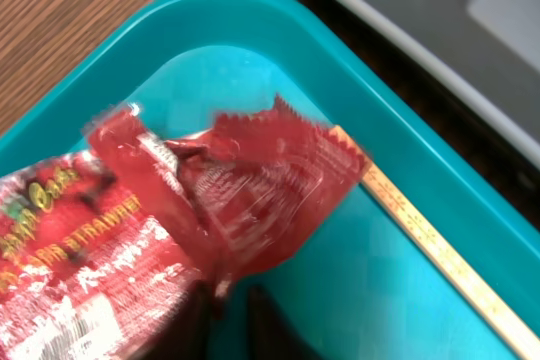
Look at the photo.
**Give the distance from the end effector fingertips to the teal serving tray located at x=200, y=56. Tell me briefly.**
88 mm.

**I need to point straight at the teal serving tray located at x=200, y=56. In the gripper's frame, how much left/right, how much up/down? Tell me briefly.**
Go 10 mm to the left and 60 mm up.

